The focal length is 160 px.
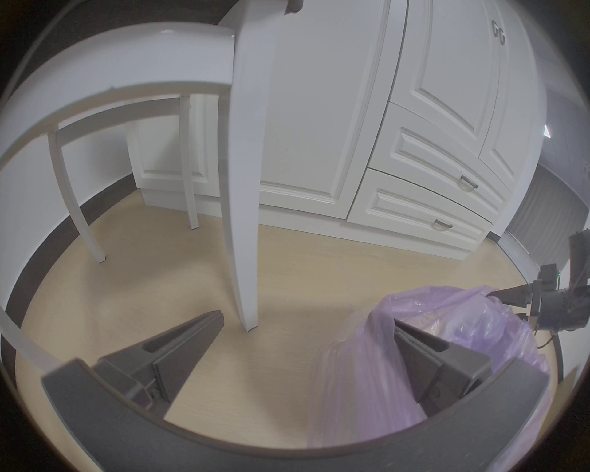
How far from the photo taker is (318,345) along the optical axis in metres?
0.277

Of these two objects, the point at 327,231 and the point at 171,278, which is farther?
the point at 327,231

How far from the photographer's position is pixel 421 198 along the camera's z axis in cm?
42.3

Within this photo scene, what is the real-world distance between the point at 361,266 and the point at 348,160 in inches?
12.35

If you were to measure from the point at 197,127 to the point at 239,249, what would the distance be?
42.0cm

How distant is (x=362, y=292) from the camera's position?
0.397 m

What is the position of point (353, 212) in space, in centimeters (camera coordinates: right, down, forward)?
(18.4, -7.6, 47.8)

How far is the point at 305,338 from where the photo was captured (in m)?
0.285

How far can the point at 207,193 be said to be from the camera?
0.463 meters

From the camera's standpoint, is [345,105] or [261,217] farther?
[261,217]

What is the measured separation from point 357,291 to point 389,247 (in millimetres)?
293

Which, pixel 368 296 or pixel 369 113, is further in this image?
pixel 368 296

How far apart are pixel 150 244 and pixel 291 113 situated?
53.7cm

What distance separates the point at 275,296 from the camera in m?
0.350

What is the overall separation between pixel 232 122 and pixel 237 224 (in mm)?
74

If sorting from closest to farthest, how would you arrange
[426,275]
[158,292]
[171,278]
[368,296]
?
[158,292] → [171,278] → [368,296] → [426,275]

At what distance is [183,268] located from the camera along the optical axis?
1.148ft

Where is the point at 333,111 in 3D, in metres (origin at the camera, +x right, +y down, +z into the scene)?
(0.091, -0.295, 0.311)

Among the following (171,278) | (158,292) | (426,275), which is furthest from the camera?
(426,275)

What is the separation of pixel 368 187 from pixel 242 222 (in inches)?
16.31

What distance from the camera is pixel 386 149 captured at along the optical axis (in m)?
0.352

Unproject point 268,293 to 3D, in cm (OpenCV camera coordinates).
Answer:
(-6.1, 13.2, 35.3)

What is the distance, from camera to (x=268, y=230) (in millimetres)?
529
